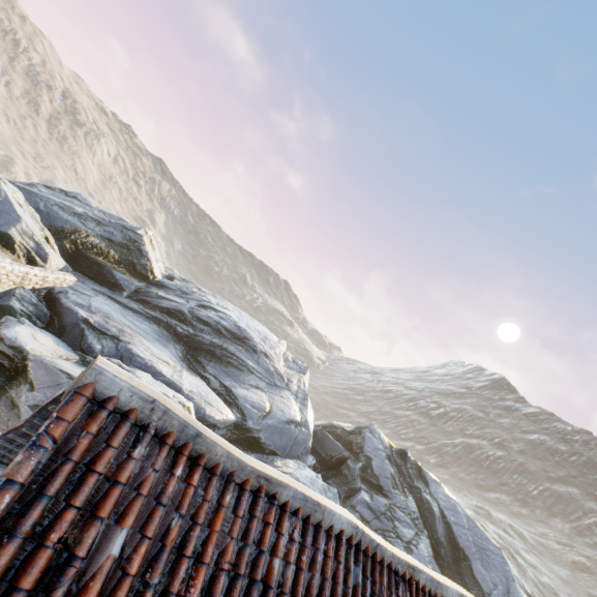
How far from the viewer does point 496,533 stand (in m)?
42.4

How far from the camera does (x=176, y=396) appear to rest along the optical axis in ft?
38.1

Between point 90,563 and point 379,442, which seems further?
point 379,442

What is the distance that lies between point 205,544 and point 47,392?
26.1ft

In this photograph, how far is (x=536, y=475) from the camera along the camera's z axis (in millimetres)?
70493

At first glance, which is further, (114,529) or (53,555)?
(114,529)

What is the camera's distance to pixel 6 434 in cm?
389

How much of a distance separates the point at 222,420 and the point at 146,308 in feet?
27.6

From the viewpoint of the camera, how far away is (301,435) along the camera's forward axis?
17.8 meters

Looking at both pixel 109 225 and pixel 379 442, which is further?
pixel 379 442

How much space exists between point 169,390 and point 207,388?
12.5 feet

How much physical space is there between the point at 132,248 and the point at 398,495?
850 inches

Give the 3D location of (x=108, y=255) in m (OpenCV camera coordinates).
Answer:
(-11.10, -2.48, 19.94)

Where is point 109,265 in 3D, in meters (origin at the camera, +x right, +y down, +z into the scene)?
(-10.75, -1.82, 19.39)

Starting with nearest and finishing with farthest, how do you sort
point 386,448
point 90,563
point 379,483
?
point 90,563 → point 379,483 → point 386,448

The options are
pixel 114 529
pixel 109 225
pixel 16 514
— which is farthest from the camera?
pixel 109 225

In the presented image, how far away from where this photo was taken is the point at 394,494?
18357mm

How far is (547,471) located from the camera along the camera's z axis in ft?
236

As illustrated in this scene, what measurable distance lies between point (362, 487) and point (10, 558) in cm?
1926

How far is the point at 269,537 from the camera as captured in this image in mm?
3127

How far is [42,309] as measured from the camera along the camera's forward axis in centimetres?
1387

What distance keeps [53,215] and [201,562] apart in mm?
19736

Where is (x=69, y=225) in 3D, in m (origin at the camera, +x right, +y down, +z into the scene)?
(-11.88, -3.77, 17.89)
